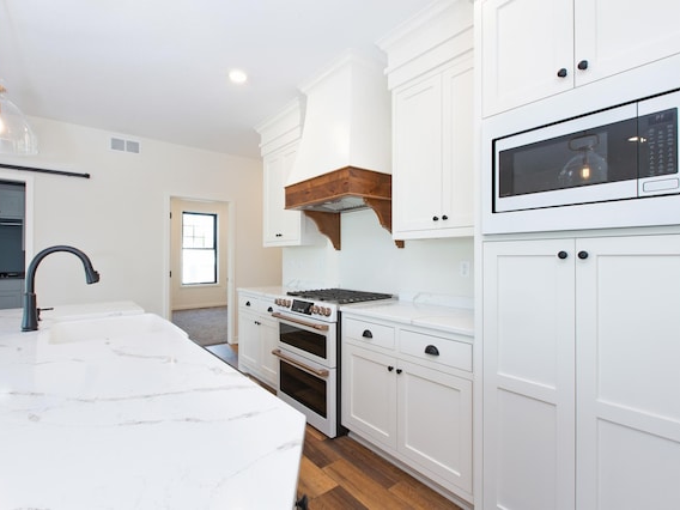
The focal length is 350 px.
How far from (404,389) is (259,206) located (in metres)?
3.79

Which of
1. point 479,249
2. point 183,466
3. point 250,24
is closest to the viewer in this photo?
point 183,466

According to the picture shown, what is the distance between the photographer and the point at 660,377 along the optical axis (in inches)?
45.2

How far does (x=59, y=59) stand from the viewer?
2.47 meters

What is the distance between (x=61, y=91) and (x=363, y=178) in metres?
2.75

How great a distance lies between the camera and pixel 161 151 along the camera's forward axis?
426cm

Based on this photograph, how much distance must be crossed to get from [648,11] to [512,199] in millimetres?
708

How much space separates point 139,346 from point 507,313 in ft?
4.74

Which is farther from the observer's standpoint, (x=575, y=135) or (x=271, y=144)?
(x=271, y=144)

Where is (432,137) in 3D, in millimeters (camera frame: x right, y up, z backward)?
(551, 702, -2094)

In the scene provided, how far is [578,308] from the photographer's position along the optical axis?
131 cm

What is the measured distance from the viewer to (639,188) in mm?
1175

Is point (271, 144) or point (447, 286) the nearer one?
point (447, 286)

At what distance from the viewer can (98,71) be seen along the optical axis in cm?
265

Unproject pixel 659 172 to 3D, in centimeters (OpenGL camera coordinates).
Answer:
(102, 26, -114)

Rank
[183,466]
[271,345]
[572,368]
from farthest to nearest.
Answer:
[271,345] → [572,368] → [183,466]

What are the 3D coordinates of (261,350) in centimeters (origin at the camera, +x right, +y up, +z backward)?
(-75, -91, -333)

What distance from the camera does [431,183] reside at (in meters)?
2.11

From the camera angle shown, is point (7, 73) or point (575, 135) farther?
point (7, 73)

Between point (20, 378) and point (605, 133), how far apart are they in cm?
194

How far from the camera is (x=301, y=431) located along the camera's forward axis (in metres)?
0.62

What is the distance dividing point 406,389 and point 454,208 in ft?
3.46

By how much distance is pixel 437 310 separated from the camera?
2.24 metres
